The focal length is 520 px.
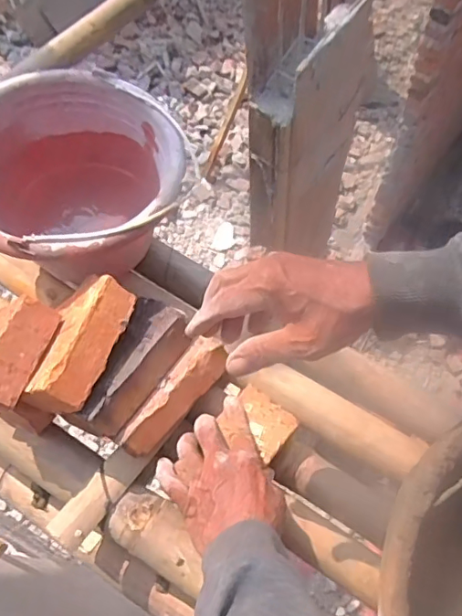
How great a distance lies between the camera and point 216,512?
46.2cm

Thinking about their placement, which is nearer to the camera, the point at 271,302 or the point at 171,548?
the point at 271,302

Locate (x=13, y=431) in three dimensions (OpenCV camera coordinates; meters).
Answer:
(-0.226, 0.130, 0.567)

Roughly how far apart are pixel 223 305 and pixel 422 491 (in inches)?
8.12

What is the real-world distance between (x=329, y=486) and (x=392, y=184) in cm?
177.4

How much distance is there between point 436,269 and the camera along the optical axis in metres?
0.343

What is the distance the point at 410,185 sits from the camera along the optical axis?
84.49 inches

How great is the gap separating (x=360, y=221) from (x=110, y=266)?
7.513 ft

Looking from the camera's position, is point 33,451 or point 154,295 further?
point 154,295

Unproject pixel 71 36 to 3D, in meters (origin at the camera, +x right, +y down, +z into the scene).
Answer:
(-0.269, -0.466, 0.929)

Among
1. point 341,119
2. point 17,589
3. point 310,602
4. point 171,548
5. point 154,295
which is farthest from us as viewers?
point 341,119

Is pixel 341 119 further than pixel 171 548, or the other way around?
pixel 341 119

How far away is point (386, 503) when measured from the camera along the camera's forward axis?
0.550 metres

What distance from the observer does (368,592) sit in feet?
1.673

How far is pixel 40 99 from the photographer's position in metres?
0.619

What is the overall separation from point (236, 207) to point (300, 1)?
192.3cm

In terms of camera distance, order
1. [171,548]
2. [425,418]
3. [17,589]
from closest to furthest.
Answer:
1. [171,548]
2. [425,418]
3. [17,589]

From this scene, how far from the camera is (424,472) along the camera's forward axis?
39.1 cm

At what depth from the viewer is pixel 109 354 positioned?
0.510 meters

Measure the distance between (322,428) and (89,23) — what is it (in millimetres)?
797

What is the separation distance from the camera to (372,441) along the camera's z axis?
58.0 cm

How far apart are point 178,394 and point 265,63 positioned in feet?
2.200

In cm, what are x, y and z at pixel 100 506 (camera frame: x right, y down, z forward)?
(-12.7, 19.7, 52.6)
